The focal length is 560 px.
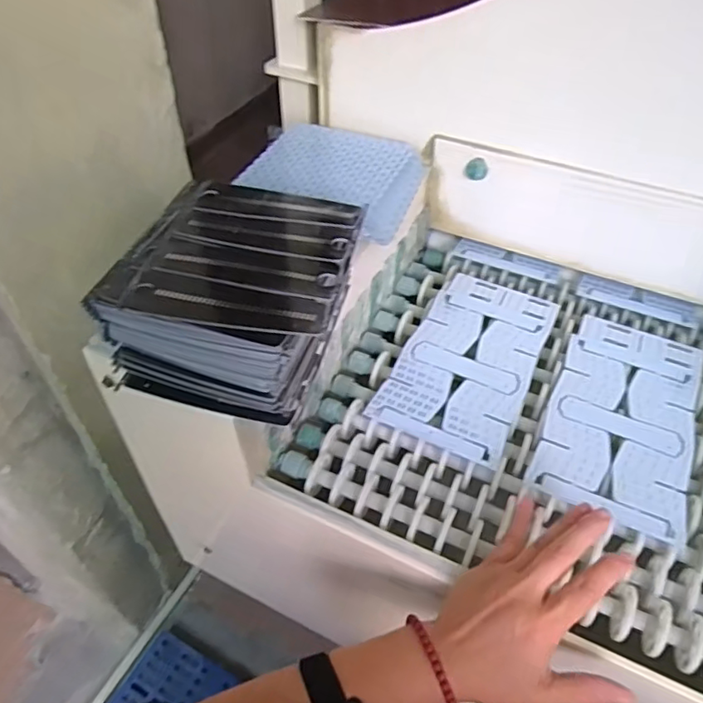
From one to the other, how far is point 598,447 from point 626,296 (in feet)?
0.77

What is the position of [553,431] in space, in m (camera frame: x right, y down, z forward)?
(0.187, 0.074, 0.522)

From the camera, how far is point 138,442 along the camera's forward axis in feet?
1.85

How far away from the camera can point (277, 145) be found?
635 millimetres

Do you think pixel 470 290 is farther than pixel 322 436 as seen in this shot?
Yes

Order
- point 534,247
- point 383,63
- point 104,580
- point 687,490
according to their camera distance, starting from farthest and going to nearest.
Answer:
point 104,580, point 534,247, point 383,63, point 687,490

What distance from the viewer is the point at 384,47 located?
2.032ft

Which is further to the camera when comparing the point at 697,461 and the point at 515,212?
the point at 515,212

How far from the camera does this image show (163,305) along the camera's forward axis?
38.5 centimetres

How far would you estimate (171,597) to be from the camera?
1377 mm

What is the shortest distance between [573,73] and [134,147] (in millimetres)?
564

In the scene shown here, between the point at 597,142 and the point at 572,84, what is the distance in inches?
3.20

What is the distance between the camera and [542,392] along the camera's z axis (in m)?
0.56

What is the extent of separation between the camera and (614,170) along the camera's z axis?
2.201 feet

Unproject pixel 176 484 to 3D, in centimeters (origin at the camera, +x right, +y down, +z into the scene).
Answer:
(-19.3, 14.7, 62.1)

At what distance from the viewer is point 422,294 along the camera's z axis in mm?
678

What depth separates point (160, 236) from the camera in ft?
1.41

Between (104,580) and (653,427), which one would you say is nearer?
(653,427)

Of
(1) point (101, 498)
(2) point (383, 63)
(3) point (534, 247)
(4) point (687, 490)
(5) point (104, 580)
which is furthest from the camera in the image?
(5) point (104, 580)

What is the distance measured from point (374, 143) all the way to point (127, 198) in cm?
37.5

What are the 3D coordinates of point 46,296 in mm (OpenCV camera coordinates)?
(-387, -69, 716)

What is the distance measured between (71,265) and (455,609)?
2.071 feet

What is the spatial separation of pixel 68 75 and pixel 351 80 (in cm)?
32.7
